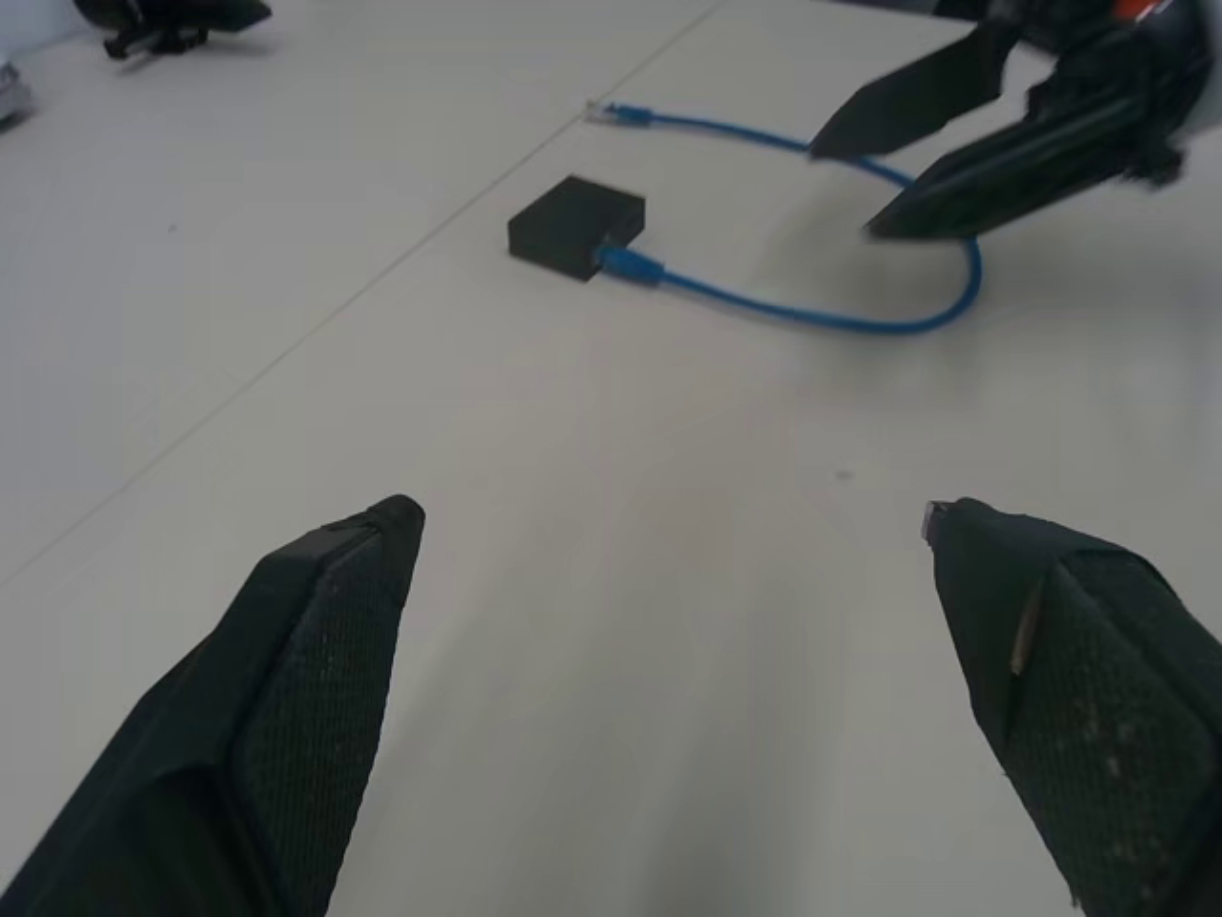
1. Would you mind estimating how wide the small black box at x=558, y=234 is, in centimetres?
5.0
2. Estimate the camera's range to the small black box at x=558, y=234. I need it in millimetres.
333
